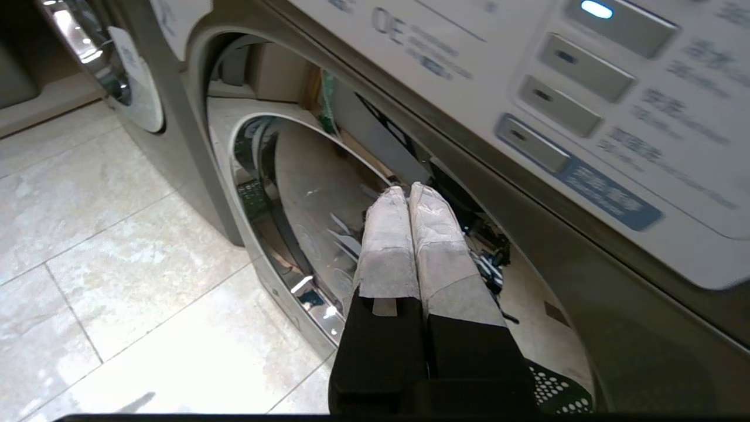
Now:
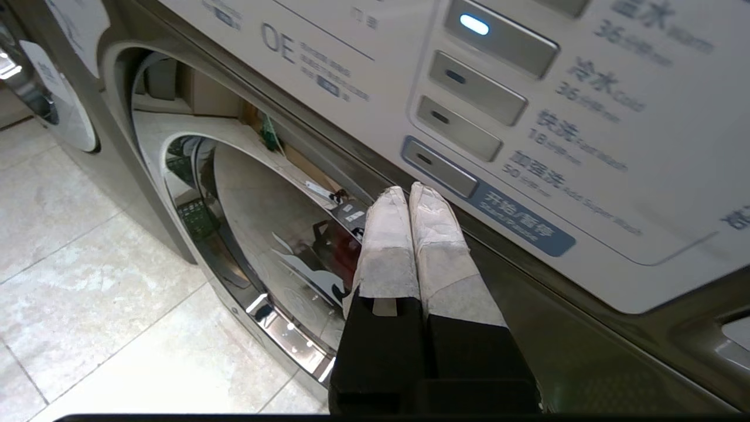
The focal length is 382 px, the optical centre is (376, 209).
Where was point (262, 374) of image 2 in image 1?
[296, 356]
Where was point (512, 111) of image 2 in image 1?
[617, 89]
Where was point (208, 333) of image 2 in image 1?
[247, 312]
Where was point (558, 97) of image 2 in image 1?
[668, 75]
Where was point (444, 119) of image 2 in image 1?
[546, 97]
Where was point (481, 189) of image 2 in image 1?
[573, 164]
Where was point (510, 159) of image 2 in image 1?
[607, 135]
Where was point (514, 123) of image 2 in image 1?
[617, 101]
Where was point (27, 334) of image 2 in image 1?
[87, 297]
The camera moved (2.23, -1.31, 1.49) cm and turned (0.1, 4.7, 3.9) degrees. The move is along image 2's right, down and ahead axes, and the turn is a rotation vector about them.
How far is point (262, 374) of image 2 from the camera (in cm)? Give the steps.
Same point in image 1: (296, 356)
Lens distortion: small
Without the rotation = (296, 356) rotated by (-0.1, -4.7, -3.9) degrees = (273, 366)
Disparity in x = 273 - 262 = 11 px
Pixels from centre = 273 - 376 = -103 px
Depth = (focal length × move right - pixels from centre × move ahead) / disparity = (382 × 2.23 - (-103) × 1.49) / 11 = (851.86 - (-153.47)) / 11 = 1005.33 / 11 = 91.4 cm
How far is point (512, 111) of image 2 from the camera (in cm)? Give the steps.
Same point in image 1: (617, 89)
Lens distortion: small
Without the rotation = (617, 89) rotated by (-0.1, -4.7, -3.9) degrees = (567, 81)
Disparity in x = 567 - 512 = 55 px
Pixels from centre = 567 - 376 = 191 px
Depth = (focal length × move right - pixels from centre × move ahead) / disparity = (382 × 2.23 - 191 × 1.49) / 55 = (851.86 - 284.59) / 55 = 567.27 / 55 = 10.3 cm
